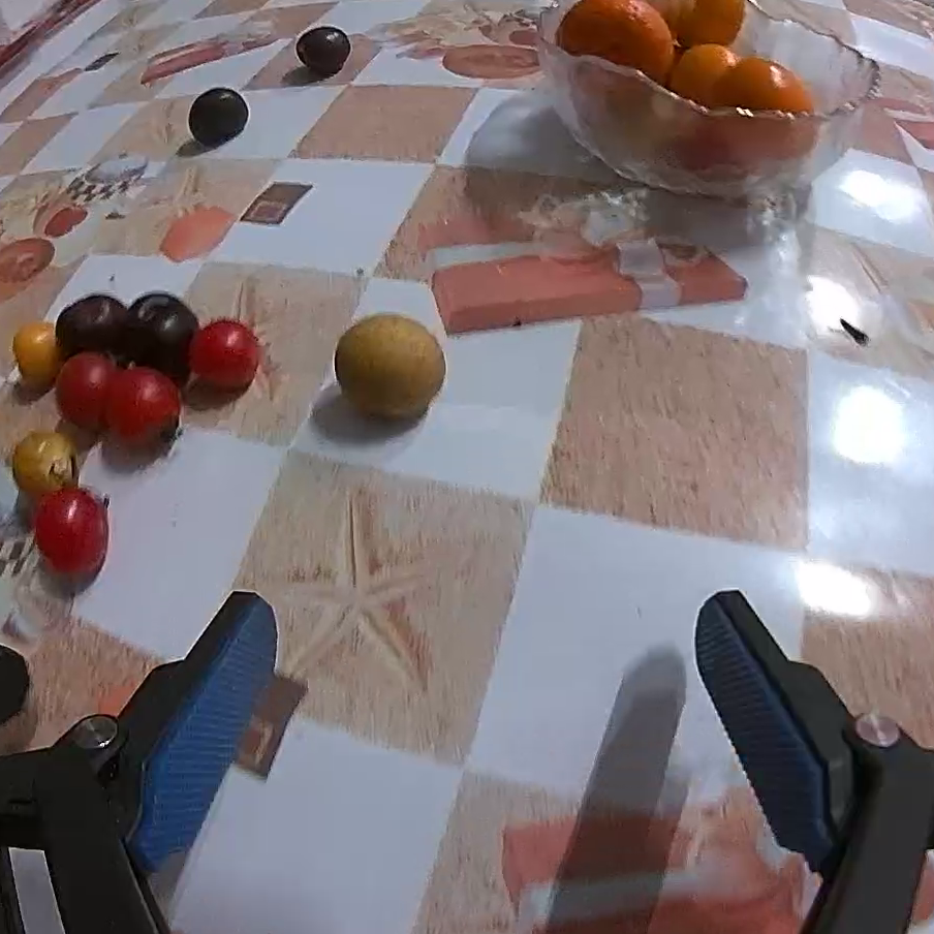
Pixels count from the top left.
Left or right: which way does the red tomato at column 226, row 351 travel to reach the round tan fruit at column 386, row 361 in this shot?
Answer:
right
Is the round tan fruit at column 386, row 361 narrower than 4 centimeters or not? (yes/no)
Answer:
Yes
